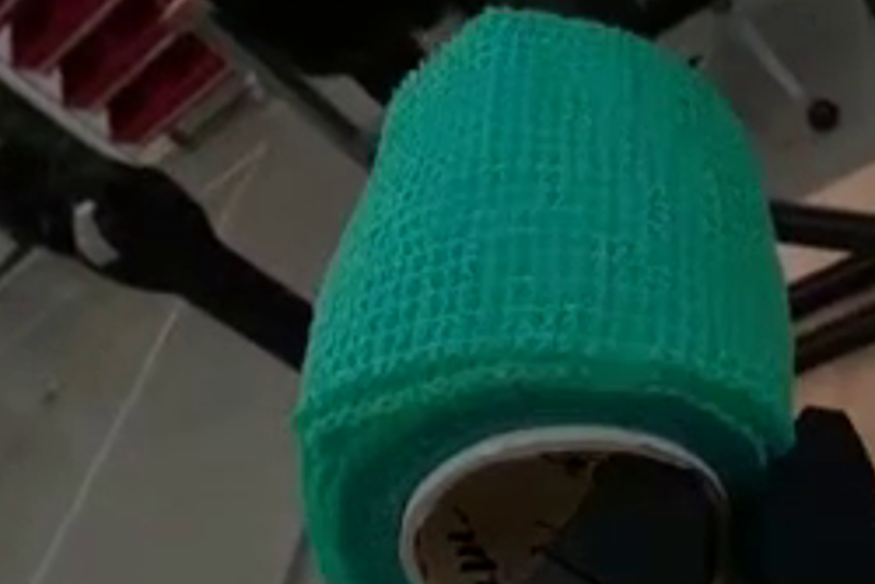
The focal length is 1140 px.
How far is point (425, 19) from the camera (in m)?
0.220
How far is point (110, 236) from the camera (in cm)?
75.1
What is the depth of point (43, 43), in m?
5.076
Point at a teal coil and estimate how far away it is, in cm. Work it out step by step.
Location: (558, 288)
Opposite edges: (316, 332), (789, 332)
Apparent size = 789 - 316 = 473 px
Actual size ≈ 4.4 cm
Distance from the camera = focal length * actual size / apparent size = 1140 * 4.4 / 473 = 10.6 cm
